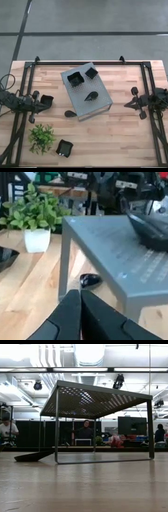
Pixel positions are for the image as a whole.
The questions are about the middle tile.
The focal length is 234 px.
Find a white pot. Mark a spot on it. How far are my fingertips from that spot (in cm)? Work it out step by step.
Where the fingertips would meet: pixel (85, 304), depth ≈ 10.9 cm
White pot: pixel (37, 240), depth ≈ 59.0 cm
Forward = object depth - fingertip depth = 59.0 - 10.9 = 48.1 cm
Right of the fingertips ≈ -7.6 cm
Down from the fingertips ≈ -7.9 cm
Distance = √(forward² + right² + down²) = √(48.1² + (-7.6)² + (-7.9)²) = 49.3 cm
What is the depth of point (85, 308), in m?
0.089
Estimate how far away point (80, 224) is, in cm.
32.7
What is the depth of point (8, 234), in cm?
73.9
